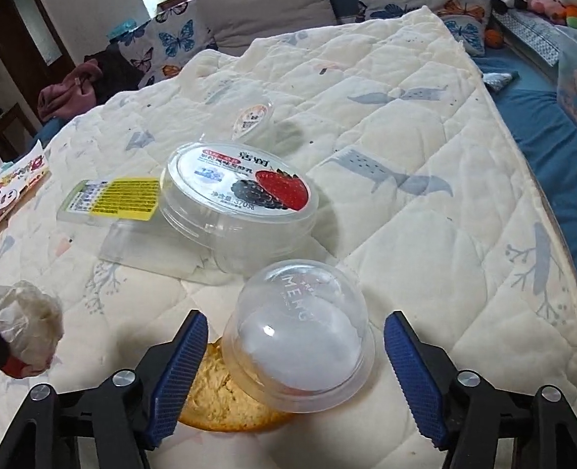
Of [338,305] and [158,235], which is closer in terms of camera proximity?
[338,305]

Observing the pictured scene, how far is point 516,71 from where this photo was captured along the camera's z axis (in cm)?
76.4

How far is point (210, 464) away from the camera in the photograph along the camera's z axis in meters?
0.117

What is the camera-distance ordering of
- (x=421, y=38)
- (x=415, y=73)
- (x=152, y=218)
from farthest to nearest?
1. (x=421, y=38)
2. (x=415, y=73)
3. (x=152, y=218)

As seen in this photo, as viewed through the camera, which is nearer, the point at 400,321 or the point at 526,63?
the point at 400,321

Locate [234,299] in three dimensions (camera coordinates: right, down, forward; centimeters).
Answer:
(-3.0, 3.7, 17.1)

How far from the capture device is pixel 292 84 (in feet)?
1.034

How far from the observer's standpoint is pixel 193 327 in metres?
0.103

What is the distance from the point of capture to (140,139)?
0.341m

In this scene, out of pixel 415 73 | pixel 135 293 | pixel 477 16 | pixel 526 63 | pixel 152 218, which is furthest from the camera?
pixel 477 16

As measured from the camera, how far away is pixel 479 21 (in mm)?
894

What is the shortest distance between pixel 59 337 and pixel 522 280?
230mm

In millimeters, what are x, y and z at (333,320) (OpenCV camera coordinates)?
(17, 33, 117)

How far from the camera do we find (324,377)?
11.2 centimetres

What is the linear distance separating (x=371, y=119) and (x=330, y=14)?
1260 millimetres

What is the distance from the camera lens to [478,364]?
0.114m

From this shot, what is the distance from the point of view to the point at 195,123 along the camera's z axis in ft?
1.053

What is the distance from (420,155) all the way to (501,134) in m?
0.078

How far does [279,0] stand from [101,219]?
4.534ft

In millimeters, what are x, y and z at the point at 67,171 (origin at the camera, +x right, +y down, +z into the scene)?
(-334, -95, 376)

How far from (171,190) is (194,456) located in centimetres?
13.4

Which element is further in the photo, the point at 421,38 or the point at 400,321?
the point at 421,38

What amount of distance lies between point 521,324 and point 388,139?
16.0cm
